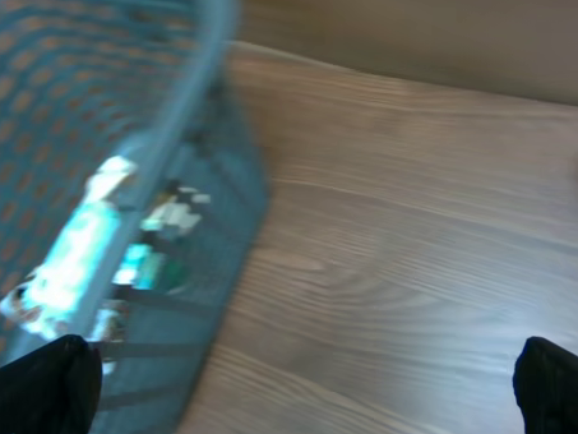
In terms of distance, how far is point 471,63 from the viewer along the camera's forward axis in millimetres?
477

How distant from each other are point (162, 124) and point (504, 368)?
0.380 meters

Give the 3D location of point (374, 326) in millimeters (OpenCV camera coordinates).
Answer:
(90, 115, 436)

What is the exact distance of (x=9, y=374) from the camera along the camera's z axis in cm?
7.3

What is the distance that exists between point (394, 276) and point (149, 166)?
310mm

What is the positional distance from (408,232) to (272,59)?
0.312 meters

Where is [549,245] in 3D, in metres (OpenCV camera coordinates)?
(0.269, 0.030, 0.422)

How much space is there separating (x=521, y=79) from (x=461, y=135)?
9.0cm

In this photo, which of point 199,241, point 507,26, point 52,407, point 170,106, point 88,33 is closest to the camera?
point 52,407

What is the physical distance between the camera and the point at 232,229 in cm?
39.2

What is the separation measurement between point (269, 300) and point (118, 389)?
0.212m

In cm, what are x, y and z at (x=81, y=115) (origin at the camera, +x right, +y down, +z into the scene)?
(-24.0, -11.7, 47.7)

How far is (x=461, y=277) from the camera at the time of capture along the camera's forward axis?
0.432 meters

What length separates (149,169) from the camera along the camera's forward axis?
218 mm

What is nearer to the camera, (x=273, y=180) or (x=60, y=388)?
(x=60, y=388)

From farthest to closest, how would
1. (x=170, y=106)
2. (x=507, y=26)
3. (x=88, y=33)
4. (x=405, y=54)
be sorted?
(x=405, y=54) → (x=507, y=26) → (x=88, y=33) → (x=170, y=106)

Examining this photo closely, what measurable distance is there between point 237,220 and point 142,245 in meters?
0.158

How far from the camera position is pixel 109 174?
0.517 metres

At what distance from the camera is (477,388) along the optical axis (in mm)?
396

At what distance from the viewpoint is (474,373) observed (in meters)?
0.401

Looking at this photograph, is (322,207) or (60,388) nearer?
(60,388)

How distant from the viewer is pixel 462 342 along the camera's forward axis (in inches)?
16.22

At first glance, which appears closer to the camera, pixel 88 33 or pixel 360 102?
pixel 88 33
